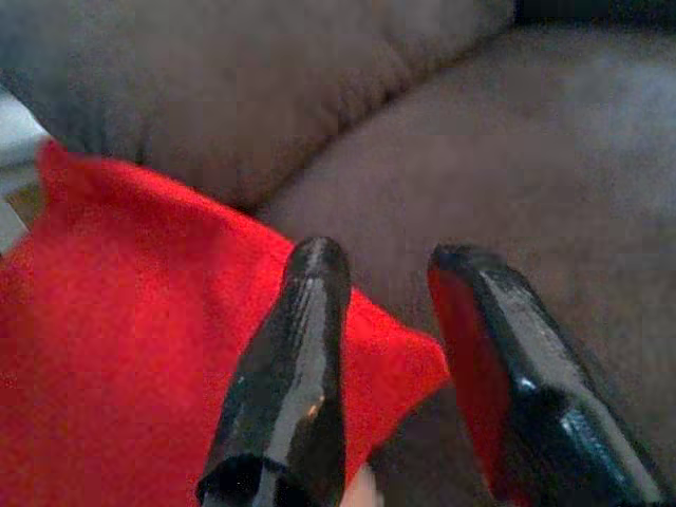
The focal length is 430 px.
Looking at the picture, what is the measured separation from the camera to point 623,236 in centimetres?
24.2

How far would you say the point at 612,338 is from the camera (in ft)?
0.692

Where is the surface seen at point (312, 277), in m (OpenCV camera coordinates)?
(-0.004, 0.006, 0.077)

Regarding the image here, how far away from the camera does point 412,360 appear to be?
0.578ft

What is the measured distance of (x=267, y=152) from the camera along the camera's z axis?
0.975 ft

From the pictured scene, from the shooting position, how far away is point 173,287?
244mm

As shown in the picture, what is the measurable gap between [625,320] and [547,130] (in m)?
0.171

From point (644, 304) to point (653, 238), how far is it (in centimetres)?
4.5

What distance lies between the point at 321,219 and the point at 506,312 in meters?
0.238

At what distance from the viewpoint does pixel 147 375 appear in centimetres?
22.1

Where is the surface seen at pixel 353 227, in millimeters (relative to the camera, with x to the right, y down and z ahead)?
(12, -13, 289)

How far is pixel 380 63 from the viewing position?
0.360 m

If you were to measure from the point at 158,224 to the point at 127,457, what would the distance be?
5.11 inches

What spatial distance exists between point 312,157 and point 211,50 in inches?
3.93

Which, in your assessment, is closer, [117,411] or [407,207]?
[117,411]

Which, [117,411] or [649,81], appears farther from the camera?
[649,81]

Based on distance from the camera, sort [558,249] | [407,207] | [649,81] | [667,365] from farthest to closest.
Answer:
[649,81] → [407,207] → [558,249] → [667,365]

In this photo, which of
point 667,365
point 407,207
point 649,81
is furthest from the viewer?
point 649,81

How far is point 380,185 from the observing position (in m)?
0.312

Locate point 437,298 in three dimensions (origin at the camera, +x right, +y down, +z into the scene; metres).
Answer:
(0.023, 0.011, 0.094)

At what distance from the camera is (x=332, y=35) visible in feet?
1.085

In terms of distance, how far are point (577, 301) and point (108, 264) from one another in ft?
0.930

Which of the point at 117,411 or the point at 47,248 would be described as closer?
the point at 117,411
